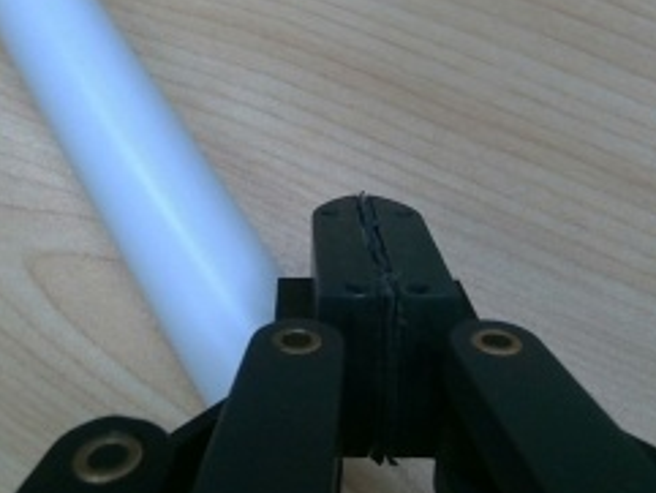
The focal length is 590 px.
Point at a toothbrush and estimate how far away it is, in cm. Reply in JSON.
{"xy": [115, 137], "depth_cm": 12.9}
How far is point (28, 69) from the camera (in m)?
0.14
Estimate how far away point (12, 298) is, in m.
0.13
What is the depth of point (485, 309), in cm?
12.7
